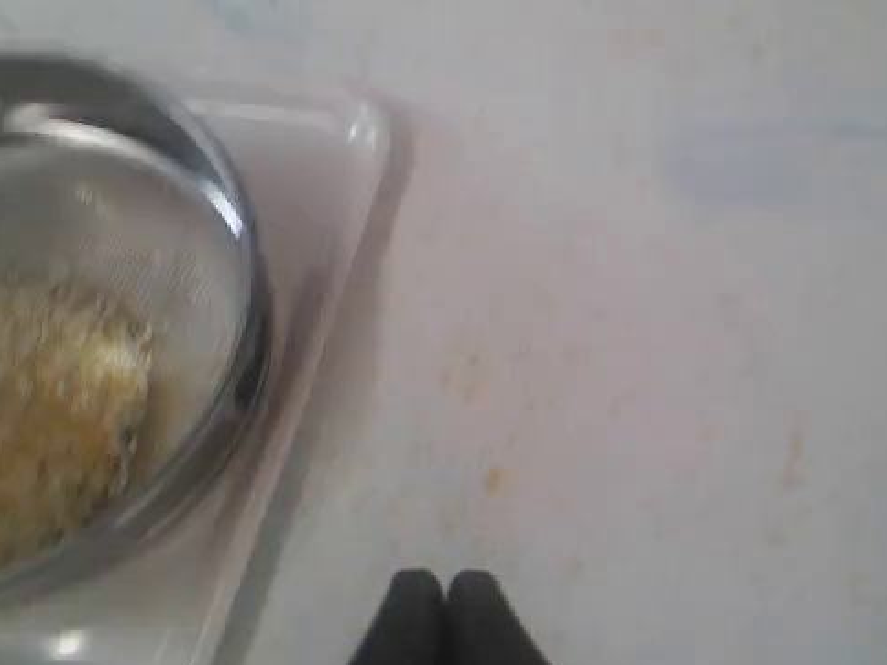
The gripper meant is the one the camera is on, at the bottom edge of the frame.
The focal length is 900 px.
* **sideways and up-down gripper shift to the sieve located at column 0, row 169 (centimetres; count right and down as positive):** [-16.2, -3.6]
